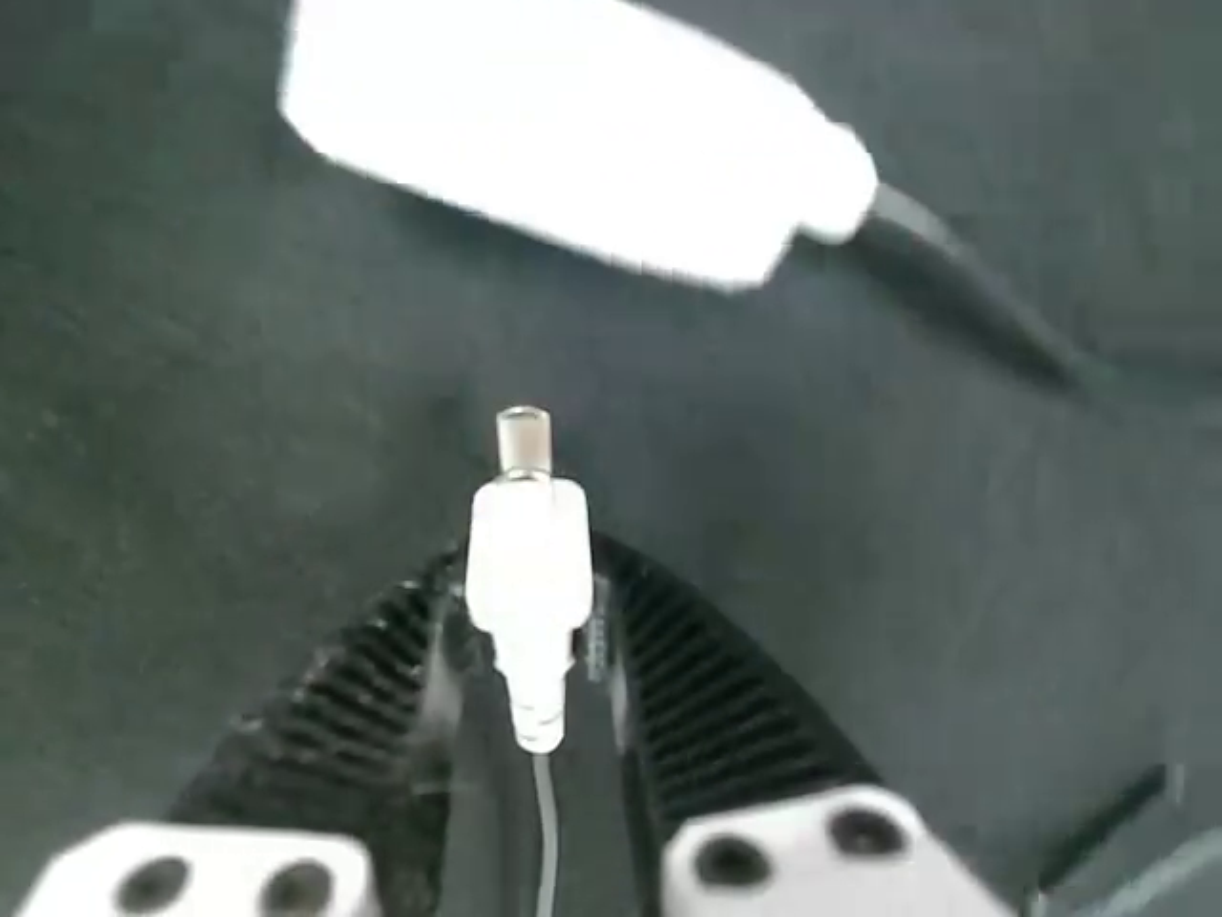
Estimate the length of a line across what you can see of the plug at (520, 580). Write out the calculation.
Actual size ~ 1.7 cm
Opposite edges: (464, 580), (592, 580)
Apparent size = 592 - 464 = 128 px
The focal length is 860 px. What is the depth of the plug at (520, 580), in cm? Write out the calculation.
Depth = focal length * actual size / apparent size = 860 * 1.7 / 128 = 11.4 cm
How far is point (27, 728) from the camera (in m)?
0.16
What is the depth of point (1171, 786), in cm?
16.6
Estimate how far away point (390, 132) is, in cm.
9.1
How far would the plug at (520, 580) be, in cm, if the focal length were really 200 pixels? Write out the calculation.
Depth = focal length * actual size / apparent size = 200 * 1.7 / 128 = 2.7 cm
